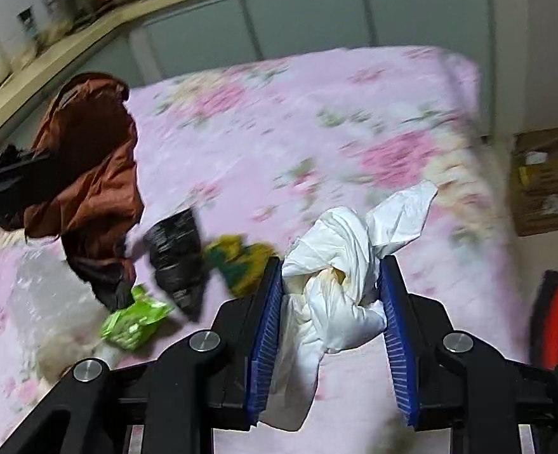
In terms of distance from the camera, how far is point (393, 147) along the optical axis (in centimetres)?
35.4

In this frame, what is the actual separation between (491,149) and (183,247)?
4.249 ft

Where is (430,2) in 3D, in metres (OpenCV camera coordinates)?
(0.431, -0.649, 0.938)

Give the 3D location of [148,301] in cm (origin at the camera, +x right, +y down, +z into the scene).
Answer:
(-10.2, 5.9, 29.0)

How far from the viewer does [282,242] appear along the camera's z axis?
32.1 cm

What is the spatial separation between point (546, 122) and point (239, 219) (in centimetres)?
98.2

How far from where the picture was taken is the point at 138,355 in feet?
0.93

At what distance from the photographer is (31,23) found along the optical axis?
40.86 inches

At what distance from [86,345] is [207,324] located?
0.367ft

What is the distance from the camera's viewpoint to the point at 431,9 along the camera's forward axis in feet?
3.13

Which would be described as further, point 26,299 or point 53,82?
point 53,82

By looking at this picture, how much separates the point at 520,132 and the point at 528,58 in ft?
0.77

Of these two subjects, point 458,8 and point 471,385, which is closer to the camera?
point 471,385

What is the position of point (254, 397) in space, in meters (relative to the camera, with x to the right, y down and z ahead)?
(-0.006, 0.035, 0.074)

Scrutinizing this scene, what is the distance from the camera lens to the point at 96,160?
15.5 centimetres

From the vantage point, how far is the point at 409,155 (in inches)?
13.53

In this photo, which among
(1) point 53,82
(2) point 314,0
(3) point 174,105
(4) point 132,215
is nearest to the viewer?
(4) point 132,215

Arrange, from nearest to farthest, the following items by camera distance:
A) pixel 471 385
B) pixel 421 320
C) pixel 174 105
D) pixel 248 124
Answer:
pixel 471 385 < pixel 421 320 < pixel 248 124 < pixel 174 105

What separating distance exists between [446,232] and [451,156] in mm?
95

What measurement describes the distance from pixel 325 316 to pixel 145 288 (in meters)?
0.27

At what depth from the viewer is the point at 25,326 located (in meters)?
0.28

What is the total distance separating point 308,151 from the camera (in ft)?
1.27

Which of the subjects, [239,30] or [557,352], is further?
[239,30]
